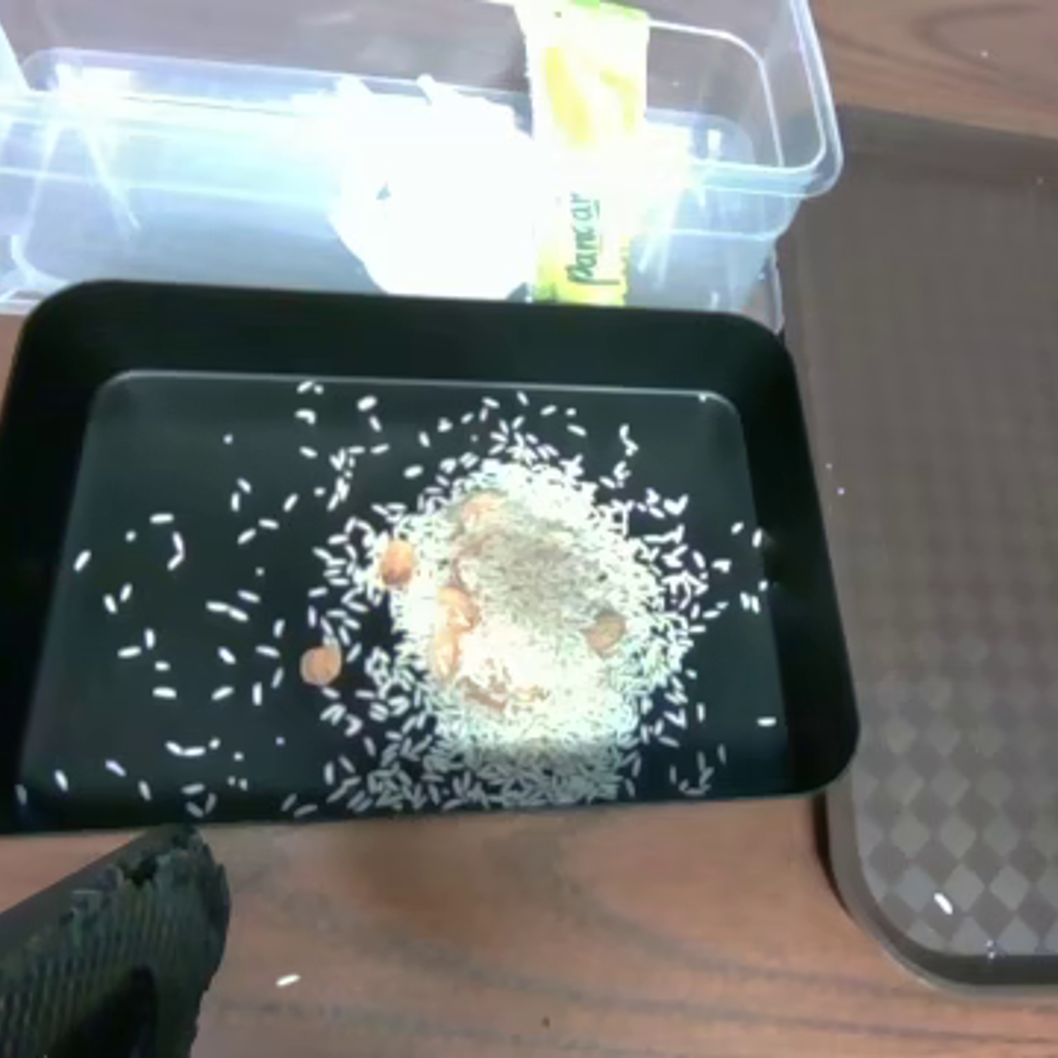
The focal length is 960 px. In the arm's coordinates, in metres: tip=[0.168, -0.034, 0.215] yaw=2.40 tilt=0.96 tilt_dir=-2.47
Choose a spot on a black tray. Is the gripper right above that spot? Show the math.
Black tray: at (154, 424)
Spot straight below the gripper: (491, 977)
Gap right in the image ≈ -0.139 m
Gap up in the image ≈ 0.181 m
Image right, in the arm's axes = (cos(yaw), sin(yaw)) = (cos(2.40), sin(2.40)) = (-0.737, 0.675)
Image up, in the arm's axes = (-sin(yaw), cos(yaw)) = (-0.675, -0.737)
Move = gap right * image right + gap up * image up = -0.139 * (-0.737, 0.675) + 0.181 * (-0.675, -0.737) = (-0.020, -0.227) m
Goal = tip + move = (0.168, -0.034) + (-0.020, -0.227) = (0.148, -0.261) m
Distance to move = sqrt((-0.020)^2 + (-0.227)^2) = 0.228 m
Lined up (within 0.02 m)? 0.228 >= 0.02, so no
